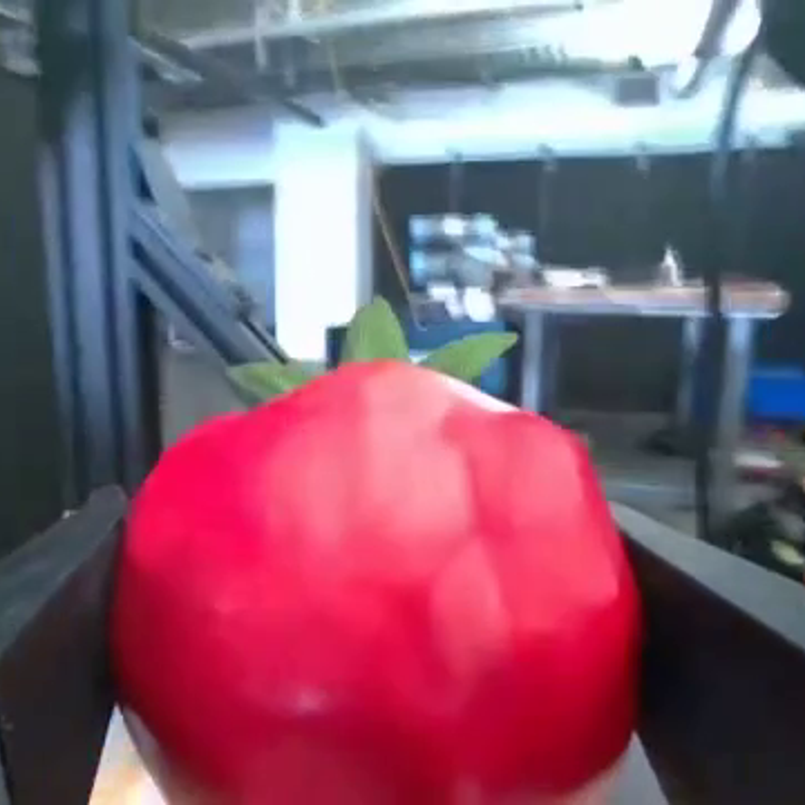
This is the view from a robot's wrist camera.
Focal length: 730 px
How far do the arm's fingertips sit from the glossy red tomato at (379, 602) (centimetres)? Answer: 3.1
